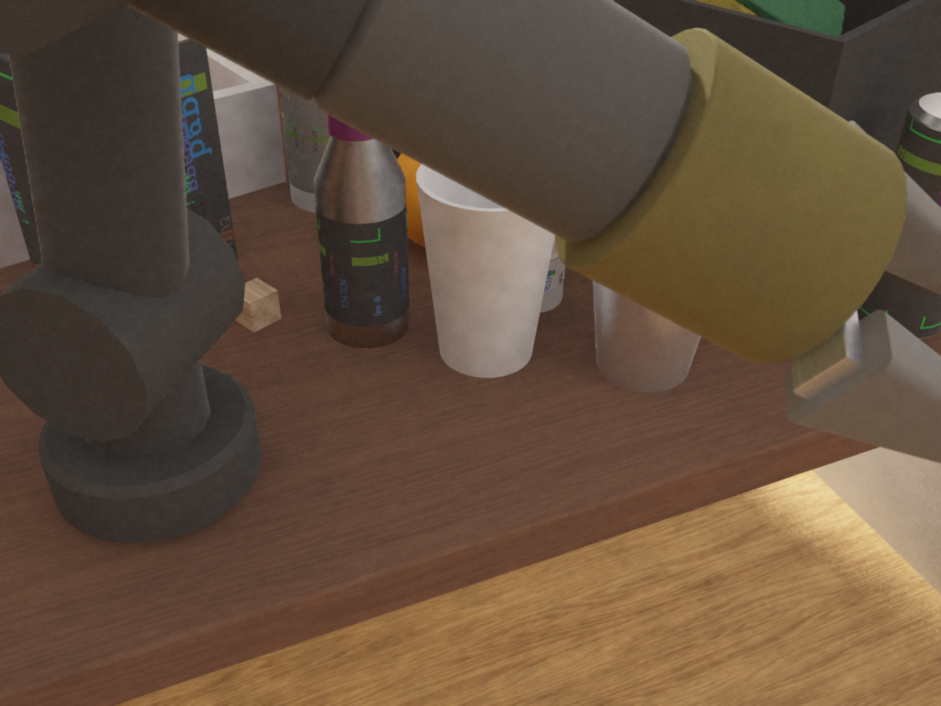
**Please tell me the depth of the spot at pixel (739, 166) as seen from the camera.**
The distance between the lens and the spot at pixel (739, 166) is 9.0 inches.

**In this picture, how far from the camera is the bottle at (362, 239)?**
Along the camera's viewing axis, the bottle at (362, 239) is 20.4 inches out.

**Can you tell if the spot at pixel (250, 187) is more than 40 inches away from the camera? Write 1 for yes and 0 for no.**
0

**Who's farther from the camera here, the spot at pixel (416, 373) or the spot at pixel (900, 500)?**
Between the spot at pixel (900, 500) and the spot at pixel (416, 373), the one that lies farther from the camera is the spot at pixel (900, 500).

**Quick one: depth of the cup at (481, 277)?**
The cup at (481, 277) is at a depth of 19.4 inches.

